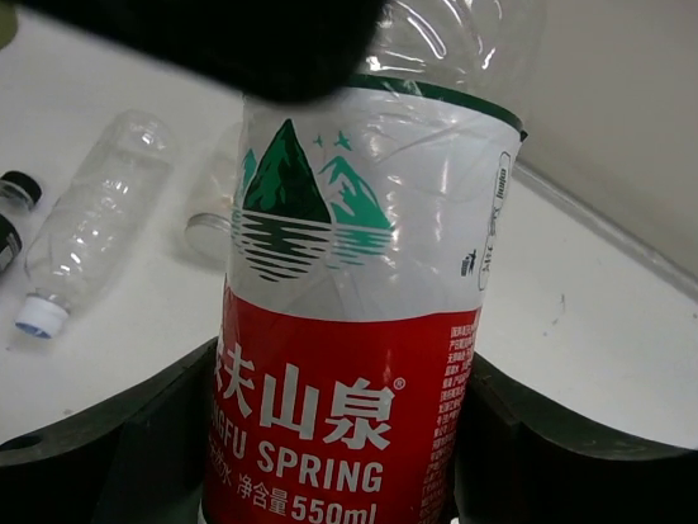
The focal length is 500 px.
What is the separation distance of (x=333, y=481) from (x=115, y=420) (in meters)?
0.039

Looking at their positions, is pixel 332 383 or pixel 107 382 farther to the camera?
pixel 107 382

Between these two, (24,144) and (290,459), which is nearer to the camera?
(290,459)

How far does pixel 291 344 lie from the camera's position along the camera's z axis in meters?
0.085

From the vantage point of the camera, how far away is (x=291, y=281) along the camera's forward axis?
85 mm

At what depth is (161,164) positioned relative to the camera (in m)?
0.492

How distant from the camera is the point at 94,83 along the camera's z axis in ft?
1.720

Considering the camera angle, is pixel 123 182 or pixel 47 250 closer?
pixel 47 250

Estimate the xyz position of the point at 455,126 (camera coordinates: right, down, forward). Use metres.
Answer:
(0.018, -0.023, 0.086)

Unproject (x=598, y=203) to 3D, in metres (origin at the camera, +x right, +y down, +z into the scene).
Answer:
(0.318, -0.074, 0.635)

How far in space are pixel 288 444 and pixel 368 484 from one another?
0.052ft

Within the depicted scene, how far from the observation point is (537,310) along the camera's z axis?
519 mm

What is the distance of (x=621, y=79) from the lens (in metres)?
0.527

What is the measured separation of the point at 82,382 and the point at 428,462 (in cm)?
36.5

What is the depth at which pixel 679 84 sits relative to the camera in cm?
50.0

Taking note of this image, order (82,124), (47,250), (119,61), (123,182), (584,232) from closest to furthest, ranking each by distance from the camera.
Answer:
(47,250) → (123,182) → (82,124) → (119,61) → (584,232)

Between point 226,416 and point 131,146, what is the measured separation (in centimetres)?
44.7

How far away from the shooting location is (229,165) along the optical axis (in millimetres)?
514

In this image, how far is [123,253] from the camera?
0.439 m

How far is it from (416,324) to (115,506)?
0.056 metres

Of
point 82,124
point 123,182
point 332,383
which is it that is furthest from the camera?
point 82,124

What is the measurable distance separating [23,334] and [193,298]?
0.428 ft

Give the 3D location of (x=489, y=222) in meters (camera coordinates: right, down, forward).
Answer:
(0.027, -0.007, 0.095)
